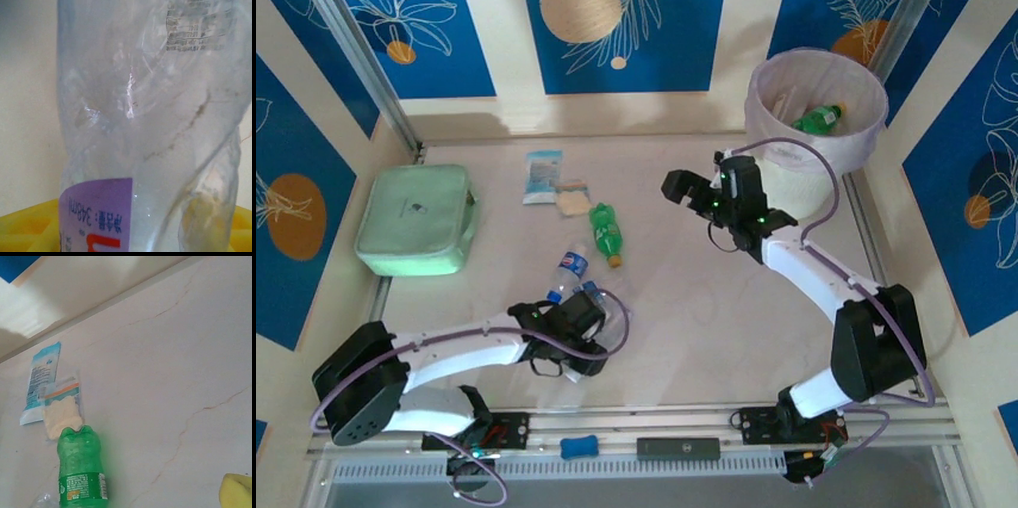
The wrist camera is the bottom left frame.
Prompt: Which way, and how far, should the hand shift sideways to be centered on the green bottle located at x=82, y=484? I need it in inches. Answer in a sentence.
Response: To be in line with the green bottle located at x=82, y=484, the fingertips should slide 0.9 inches left.

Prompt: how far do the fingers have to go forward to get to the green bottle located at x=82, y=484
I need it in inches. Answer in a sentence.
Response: In the gripper's forward direction, the gap from the tips to the green bottle located at x=82, y=484 measures 5.4 inches.

